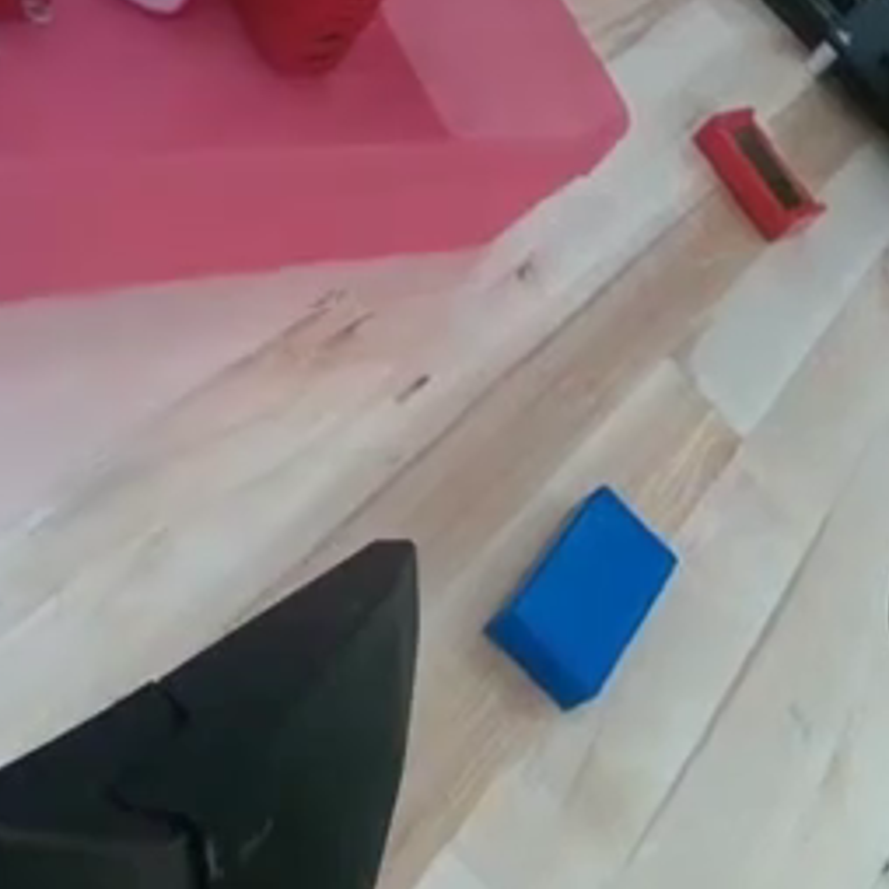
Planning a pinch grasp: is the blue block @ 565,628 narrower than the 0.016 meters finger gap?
no
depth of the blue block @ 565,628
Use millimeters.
324
